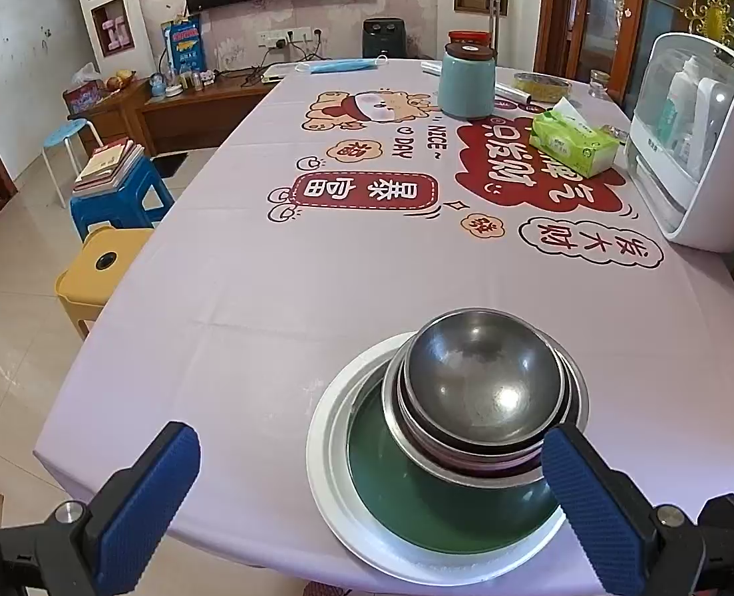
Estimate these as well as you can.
distance camera to the spot at x=394, y=194:
57cm
more distant of the spot at x=394, y=12 / the spot at x=497, y=426:
the spot at x=394, y=12
nearest to cam (the spot at x=174, y=560|the spot at x=345, y=326):
the spot at x=345, y=326
farther of the spot at x=540, y=385 and the spot at x=631, y=411:
the spot at x=631, y=411
3D distance between the spot at x=394, y=12 and the spot at x=631, y=411:
231cm
the spot at x=174, y=560 distance from the spot at x=540, y=385:
107cm
